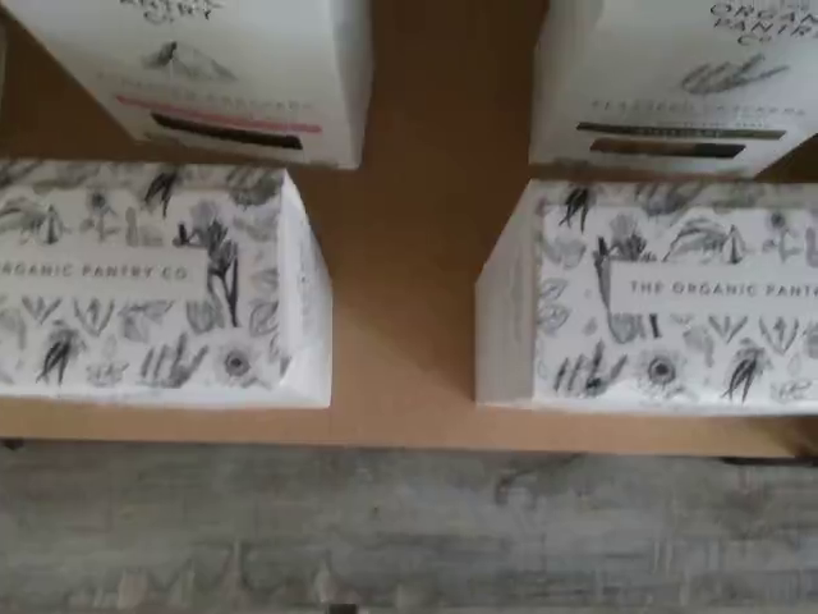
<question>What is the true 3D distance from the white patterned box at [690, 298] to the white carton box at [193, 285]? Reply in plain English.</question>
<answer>Estimated: 0.138 metres.</answer>
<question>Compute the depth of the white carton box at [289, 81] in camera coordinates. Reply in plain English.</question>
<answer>Maybe 0.306 metres.</answer>
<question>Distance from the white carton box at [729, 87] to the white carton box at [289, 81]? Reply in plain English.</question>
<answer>Around 0.176 metres, point to point.</answer>
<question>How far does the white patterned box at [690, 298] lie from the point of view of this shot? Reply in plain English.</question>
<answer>Somewhere near 0.217 metres.</answer>
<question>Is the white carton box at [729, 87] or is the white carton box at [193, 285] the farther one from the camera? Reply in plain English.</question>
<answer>The white carton box at [729, 87].</answer>
